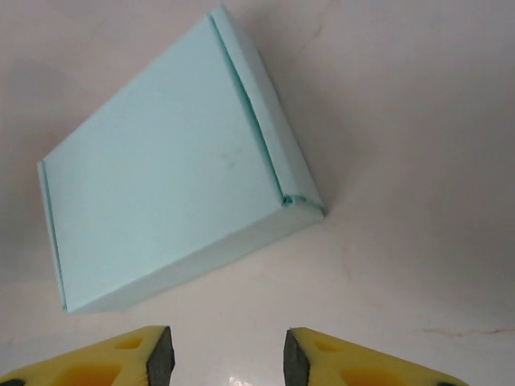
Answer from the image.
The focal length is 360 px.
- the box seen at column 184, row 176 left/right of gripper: Left.
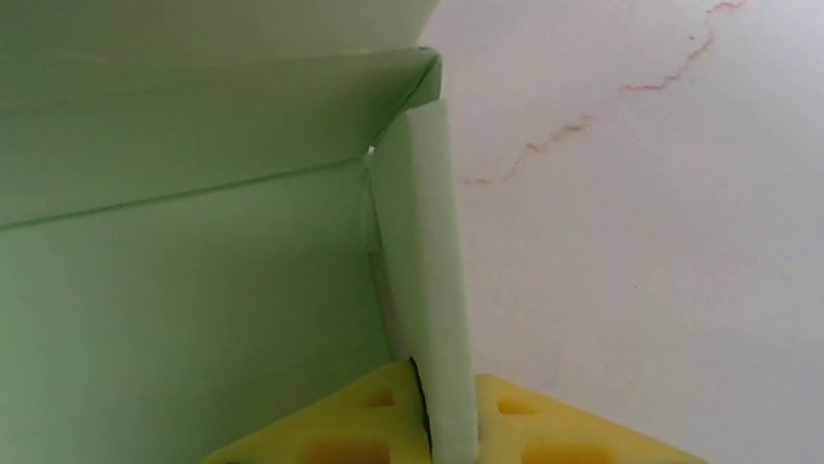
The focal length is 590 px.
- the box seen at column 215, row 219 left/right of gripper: Left.
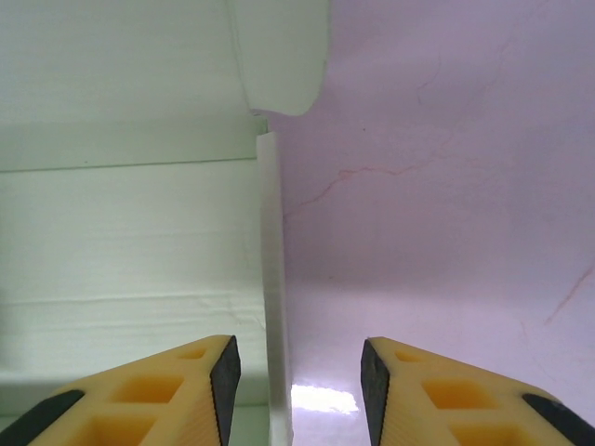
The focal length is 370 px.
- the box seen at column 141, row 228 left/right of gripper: Left.
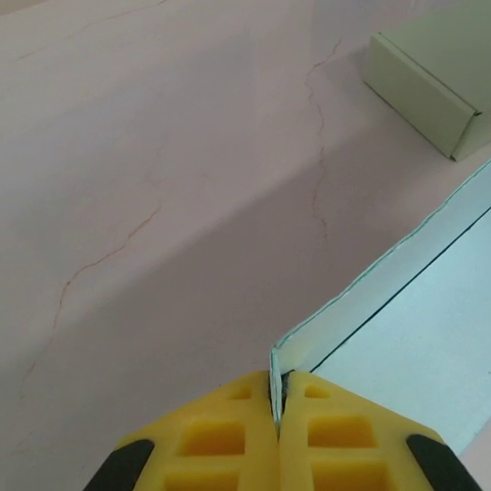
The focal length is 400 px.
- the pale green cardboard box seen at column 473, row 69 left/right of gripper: Right.
